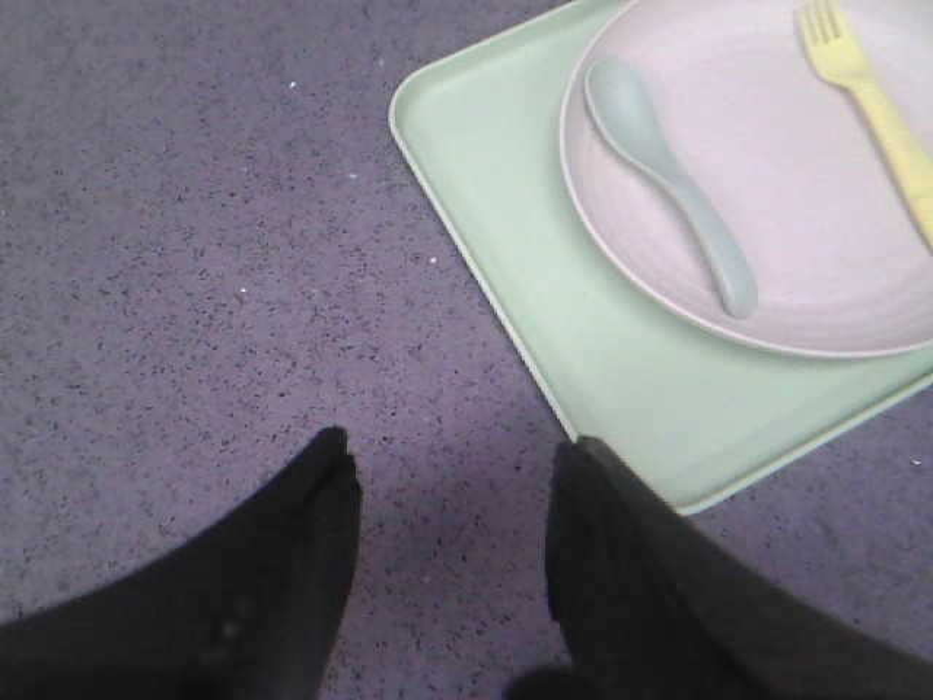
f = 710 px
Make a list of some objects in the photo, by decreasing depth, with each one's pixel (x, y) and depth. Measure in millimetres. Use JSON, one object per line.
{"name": "yellow fork", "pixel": [836, 56], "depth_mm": 383}
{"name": "light green spoon", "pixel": [618, 101], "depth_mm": 363}
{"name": "pink plate", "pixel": [790, 162], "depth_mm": 359}
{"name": "light green tray", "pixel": [699, 416], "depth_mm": 308}

